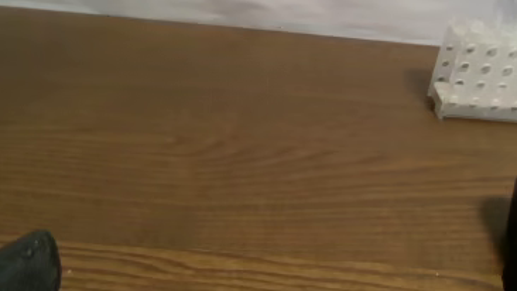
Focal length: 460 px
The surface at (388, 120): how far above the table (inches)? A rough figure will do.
0
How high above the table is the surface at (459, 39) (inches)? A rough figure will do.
3
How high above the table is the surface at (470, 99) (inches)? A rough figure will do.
1
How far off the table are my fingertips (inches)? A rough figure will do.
7
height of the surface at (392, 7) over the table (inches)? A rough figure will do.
2
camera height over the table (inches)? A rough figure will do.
10
